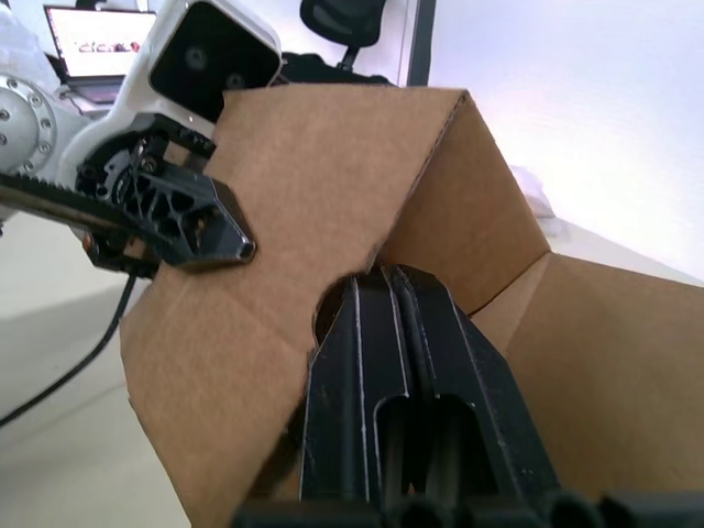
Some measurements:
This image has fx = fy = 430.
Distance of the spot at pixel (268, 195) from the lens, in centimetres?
~11.5 centimetres.
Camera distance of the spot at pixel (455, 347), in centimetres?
~6.8 centimetres.
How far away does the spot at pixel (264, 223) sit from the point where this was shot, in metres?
~0.112 metres.
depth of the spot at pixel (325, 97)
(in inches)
~4.5 inches.
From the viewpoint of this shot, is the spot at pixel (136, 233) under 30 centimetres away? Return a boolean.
True
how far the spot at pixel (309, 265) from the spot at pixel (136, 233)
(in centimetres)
~9.0 centimetres.
